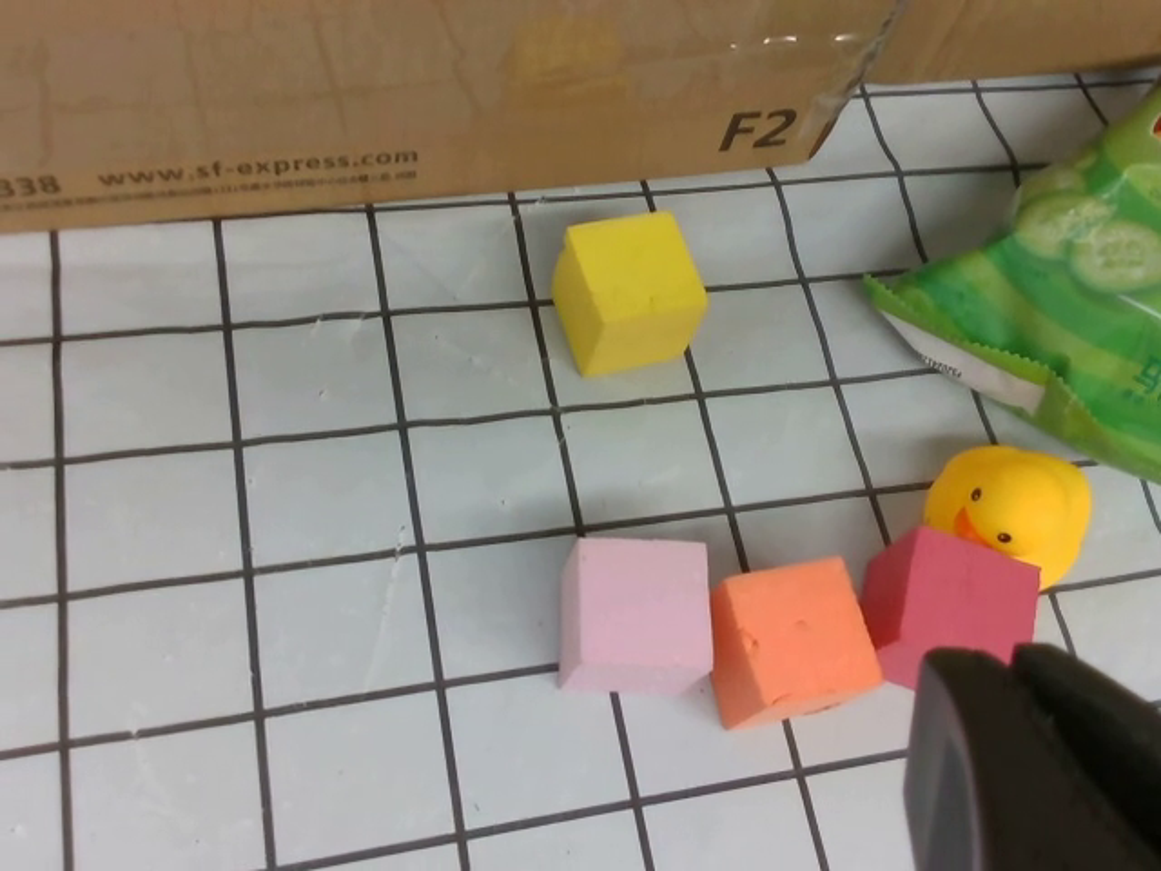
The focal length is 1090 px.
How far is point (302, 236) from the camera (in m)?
0.371
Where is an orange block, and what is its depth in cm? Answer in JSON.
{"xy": [791, 643], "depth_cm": 30.2}
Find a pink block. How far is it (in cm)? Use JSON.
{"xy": [635, 597], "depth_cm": 29.8}
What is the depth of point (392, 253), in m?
0.375
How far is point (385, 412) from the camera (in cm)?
34.9
